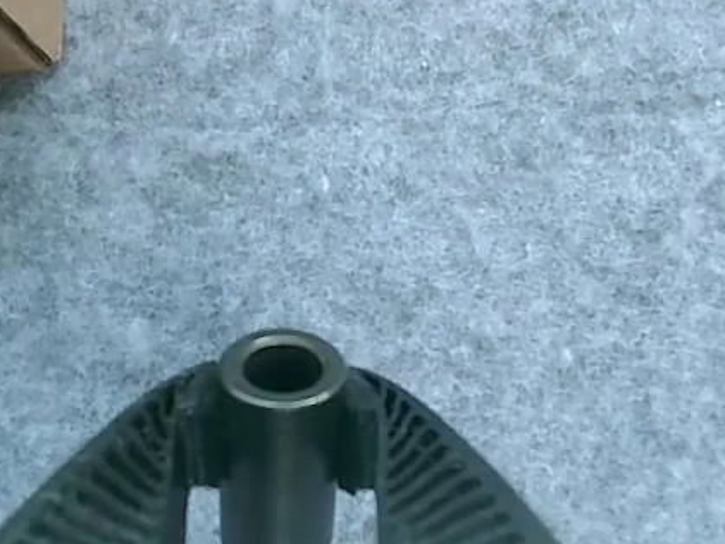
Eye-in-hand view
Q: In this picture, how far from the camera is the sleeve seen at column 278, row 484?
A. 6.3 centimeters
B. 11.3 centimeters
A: B
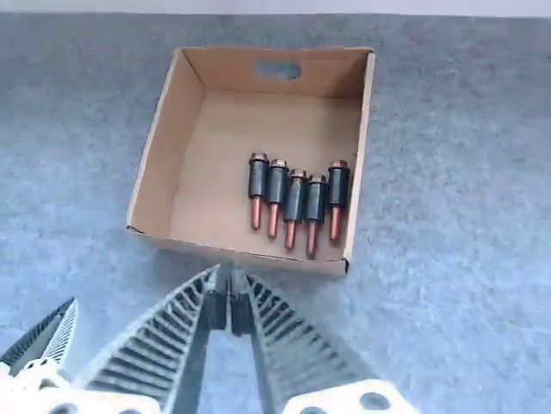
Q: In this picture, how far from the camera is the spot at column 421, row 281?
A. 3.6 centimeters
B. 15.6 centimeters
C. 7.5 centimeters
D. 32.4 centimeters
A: D
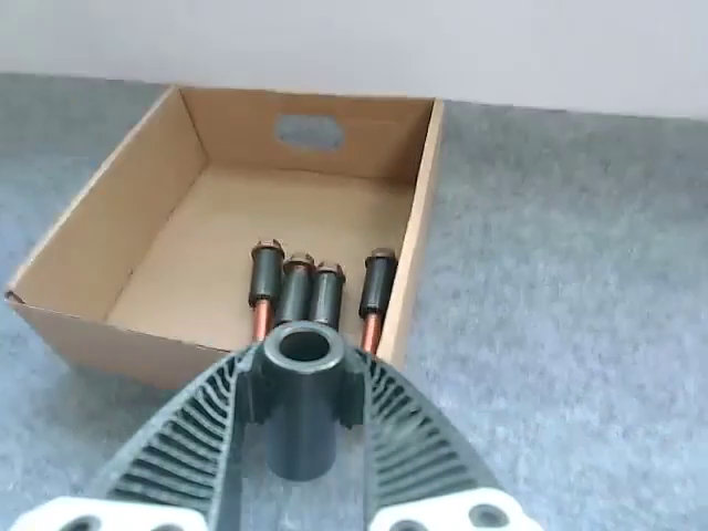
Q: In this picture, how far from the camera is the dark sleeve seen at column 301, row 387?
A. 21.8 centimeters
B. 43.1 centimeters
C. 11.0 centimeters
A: C
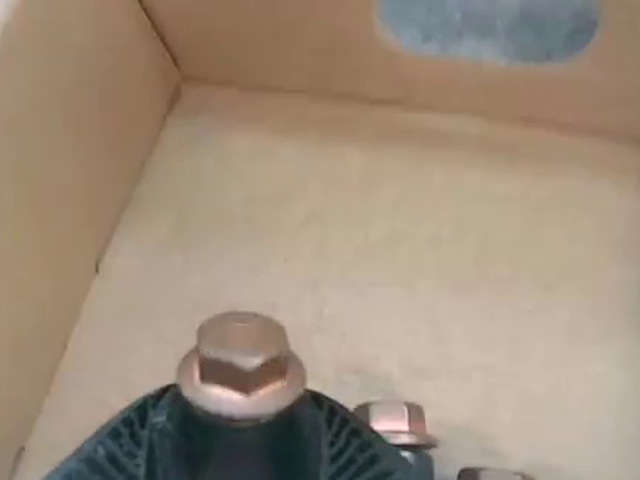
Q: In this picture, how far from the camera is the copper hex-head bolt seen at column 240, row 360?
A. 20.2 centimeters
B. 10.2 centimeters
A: B
